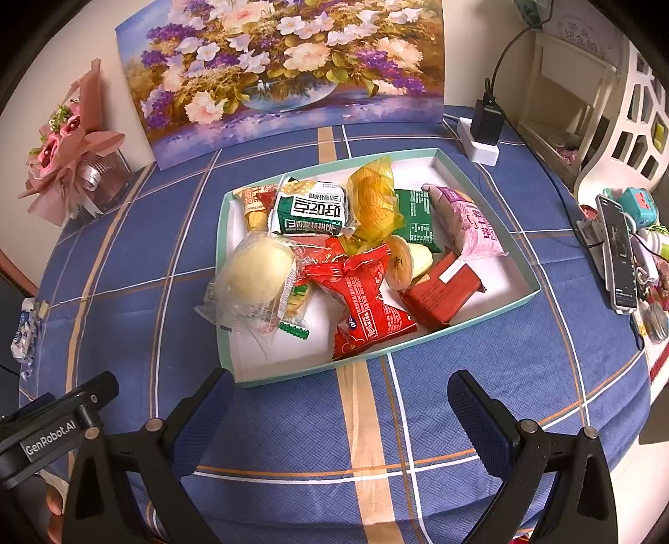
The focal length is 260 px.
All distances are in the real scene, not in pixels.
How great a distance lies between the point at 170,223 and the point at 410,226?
0.339 m

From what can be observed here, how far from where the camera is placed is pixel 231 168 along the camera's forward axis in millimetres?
364

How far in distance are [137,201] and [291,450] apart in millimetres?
521

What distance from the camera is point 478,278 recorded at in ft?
0.667

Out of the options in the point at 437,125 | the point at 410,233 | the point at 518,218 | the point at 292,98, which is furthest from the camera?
the point at 437,125

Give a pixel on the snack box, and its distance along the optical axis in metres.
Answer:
(531,288), 0.200 metres

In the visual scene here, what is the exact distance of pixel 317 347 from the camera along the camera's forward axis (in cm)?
21.5

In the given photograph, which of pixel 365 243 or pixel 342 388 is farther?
pixel 365 243

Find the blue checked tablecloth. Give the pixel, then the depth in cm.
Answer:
(428, 391), 19.1 cm

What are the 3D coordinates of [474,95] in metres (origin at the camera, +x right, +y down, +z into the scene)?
(0.317, -0.464, 0.401)

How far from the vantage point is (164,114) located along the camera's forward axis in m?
0.317

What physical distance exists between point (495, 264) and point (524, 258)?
0.036 metres

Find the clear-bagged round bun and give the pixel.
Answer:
(259,272)

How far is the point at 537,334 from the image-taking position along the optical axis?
198 mm

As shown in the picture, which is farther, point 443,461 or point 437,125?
point 437,125

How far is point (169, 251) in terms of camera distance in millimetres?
292

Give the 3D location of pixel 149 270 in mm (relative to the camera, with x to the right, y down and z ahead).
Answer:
(-260, -34, 282)

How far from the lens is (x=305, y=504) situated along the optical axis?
0.154 meters

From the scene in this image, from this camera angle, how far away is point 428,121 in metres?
0.385
